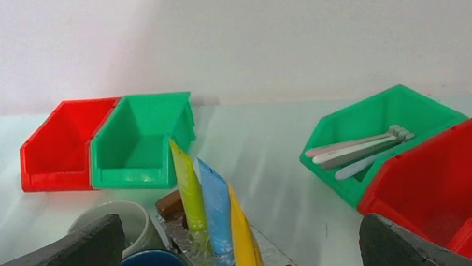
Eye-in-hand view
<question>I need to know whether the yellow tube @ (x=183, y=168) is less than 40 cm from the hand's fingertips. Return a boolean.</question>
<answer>true</answer>
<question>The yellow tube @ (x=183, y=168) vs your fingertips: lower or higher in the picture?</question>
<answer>higher</answer>
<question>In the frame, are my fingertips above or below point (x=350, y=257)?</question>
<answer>above</answer>
